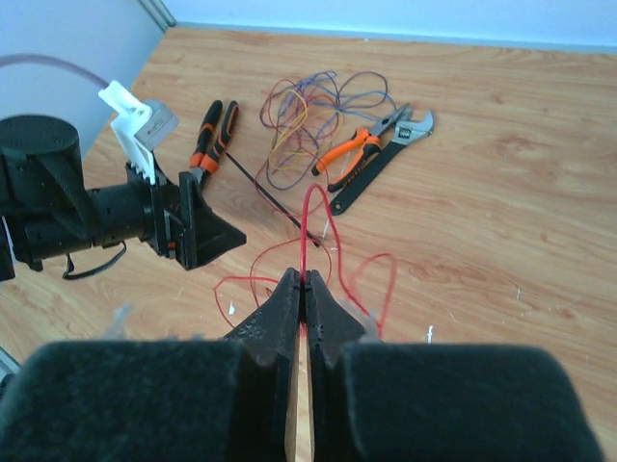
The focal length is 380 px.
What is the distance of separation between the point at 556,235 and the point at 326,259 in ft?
0.86

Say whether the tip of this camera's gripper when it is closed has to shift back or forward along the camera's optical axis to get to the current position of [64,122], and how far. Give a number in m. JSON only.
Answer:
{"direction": "forward", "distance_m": 0.156}

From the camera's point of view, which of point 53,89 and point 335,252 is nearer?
point 335,252

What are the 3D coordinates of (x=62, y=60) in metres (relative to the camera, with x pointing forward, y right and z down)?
(0.708, -0.465, -0.322)

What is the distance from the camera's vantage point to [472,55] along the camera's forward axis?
52.8 cm

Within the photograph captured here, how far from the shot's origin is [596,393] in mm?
341

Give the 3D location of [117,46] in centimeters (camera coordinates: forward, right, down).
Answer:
(78.6, -40.0, -38.6)

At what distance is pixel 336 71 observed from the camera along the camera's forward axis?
23.80 inches

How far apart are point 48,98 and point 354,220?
2.101 ft

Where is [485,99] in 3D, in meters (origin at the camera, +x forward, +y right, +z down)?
(0.495, 0.239, -0.172)

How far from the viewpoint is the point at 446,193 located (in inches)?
18.22

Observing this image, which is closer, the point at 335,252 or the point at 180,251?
the point at 180,251

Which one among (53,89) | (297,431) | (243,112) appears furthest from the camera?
(53,89)

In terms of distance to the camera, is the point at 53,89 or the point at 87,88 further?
the point at 87,88

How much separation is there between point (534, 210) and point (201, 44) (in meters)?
0.69

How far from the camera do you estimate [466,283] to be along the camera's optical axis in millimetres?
415

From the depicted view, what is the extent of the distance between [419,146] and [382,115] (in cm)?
7.8

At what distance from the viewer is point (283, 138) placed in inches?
23.09

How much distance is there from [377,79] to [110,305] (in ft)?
1.77

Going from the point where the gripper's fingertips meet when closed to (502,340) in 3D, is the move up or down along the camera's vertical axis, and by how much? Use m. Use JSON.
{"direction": "down", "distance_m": 0.095}

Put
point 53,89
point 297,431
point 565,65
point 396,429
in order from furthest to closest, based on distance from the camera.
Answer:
point 53,89 > point 565,65 > point 297,431 > point 396,429

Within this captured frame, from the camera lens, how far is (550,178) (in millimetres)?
427

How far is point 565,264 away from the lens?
389mm

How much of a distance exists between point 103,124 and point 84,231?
58.1cm

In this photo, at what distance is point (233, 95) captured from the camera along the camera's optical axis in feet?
2.19

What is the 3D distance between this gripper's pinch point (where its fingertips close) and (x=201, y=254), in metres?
0.27

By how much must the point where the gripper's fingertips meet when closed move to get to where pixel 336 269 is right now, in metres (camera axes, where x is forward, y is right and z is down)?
(0.326, 0.046, 0.032)
